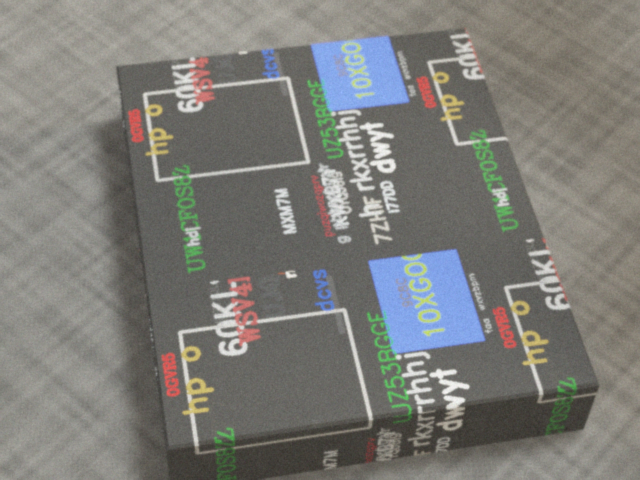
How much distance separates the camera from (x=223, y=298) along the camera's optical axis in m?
0.36

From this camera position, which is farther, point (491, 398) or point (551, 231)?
point (551, 231)

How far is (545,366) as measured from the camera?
1.156 ft

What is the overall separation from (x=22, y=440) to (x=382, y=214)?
119 millimetres

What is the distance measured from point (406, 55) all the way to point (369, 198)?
6.2cm

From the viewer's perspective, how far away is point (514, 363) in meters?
0.35

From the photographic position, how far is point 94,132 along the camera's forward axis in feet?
1.42

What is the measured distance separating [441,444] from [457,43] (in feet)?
0.46

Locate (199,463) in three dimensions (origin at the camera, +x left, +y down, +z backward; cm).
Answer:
(3.1, 5.8, -34.2)

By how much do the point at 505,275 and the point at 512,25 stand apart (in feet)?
0.44

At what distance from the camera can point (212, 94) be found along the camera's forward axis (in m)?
0.41

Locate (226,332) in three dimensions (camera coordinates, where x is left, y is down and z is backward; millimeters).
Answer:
(25, 25, -356)

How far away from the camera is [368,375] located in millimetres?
349

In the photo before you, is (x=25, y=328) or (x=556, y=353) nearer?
(x=556, y=353)

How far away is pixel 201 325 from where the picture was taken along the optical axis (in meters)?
0.36

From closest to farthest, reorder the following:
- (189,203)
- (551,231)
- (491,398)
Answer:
(491,398) < (189,203) < (551,231)

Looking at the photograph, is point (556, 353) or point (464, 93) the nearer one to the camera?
point (556, 353)

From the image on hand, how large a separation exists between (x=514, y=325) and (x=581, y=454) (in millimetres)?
40

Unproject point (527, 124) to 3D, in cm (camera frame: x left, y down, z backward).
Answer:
(-6.9, -3.8, -44.1)

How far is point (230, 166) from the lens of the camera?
1.291 feet

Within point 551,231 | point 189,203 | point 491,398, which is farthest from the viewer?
point 551,231

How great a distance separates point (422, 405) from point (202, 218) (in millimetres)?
86

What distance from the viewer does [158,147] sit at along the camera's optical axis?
1.304ft
